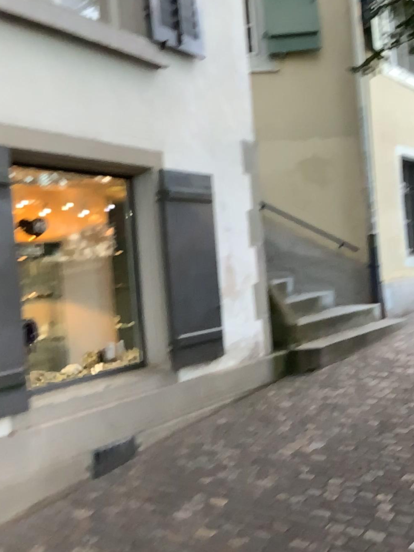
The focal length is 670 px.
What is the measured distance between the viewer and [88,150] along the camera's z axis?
429cm

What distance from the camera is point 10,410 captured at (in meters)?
3.58

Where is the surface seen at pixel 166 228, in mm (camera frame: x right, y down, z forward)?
(-294, -347, 4888)

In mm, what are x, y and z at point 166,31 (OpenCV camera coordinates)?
(-297, -1792, 4885)

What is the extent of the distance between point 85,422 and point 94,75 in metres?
2.20

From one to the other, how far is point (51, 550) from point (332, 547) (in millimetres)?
1313

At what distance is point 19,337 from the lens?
12.1ft

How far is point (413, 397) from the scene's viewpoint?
4.91 metres

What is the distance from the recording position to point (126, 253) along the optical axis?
4857 millimetres

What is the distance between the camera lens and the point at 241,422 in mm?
4895

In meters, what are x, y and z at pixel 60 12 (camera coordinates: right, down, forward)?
(-0.88, -1.59, 4.04)

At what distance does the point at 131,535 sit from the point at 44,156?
2222 mm

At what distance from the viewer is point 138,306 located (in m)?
4.81

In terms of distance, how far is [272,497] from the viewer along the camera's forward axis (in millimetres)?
3566

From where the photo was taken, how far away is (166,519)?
3411mm
